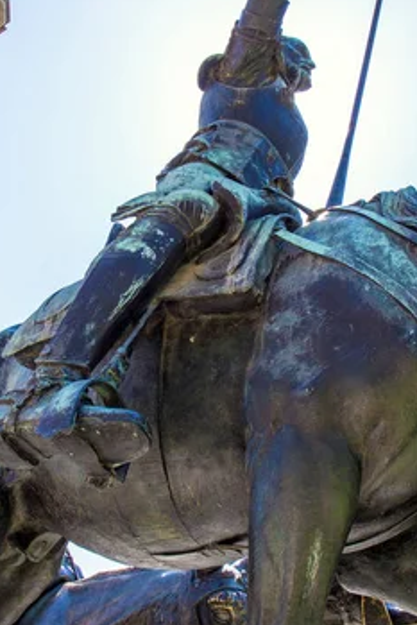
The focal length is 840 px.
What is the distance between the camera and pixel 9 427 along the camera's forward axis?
2.82 m

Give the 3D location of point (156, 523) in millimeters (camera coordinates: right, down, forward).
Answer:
(-187, 765, 3087)

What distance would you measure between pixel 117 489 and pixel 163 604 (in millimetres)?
1113

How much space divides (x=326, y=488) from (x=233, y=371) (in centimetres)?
66

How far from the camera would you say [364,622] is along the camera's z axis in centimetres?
359

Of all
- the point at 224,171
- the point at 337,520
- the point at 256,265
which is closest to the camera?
the point at 337,520

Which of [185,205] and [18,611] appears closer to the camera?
[185,205]

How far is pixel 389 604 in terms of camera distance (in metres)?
3.62

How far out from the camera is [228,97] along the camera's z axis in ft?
13.2

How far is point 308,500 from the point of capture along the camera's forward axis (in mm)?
2423

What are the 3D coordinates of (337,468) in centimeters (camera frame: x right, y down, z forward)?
(38, 46, 249)

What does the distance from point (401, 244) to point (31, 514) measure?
1800 millimetres

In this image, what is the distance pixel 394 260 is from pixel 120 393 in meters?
1.09

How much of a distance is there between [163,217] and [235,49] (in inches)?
46.6

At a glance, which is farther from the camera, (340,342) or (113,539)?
(113,539)

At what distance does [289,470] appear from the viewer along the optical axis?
2487 millimetres

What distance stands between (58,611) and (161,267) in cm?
205

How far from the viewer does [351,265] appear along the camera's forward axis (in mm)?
2884

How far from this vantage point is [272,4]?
3.84m

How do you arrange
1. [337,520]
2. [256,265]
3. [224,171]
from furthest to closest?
[224,171] > [256,265] > [337,520]

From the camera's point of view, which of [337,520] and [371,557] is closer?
[337,520]

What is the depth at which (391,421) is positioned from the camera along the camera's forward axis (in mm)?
2578

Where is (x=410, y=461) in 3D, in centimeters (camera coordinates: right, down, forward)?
(64, 47, 267)
